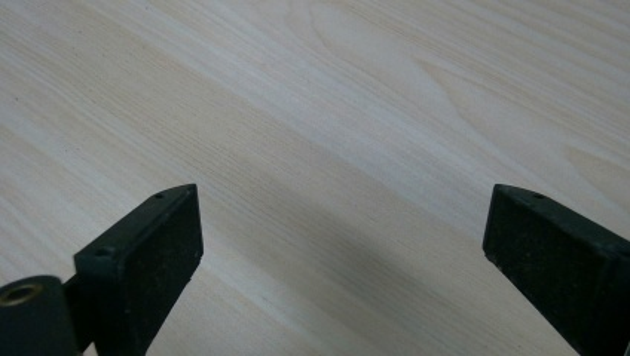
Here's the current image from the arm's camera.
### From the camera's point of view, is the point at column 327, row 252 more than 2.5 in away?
yes

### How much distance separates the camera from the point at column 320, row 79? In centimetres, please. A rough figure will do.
That's 17 cm.

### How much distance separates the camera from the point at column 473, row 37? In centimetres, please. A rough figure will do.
Roughly 18 cm from the viewpoint.

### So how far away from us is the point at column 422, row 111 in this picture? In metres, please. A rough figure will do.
0.17 m from the camera.

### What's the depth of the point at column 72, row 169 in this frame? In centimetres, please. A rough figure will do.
About 17 cm from the camera.

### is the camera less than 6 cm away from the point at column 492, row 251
no

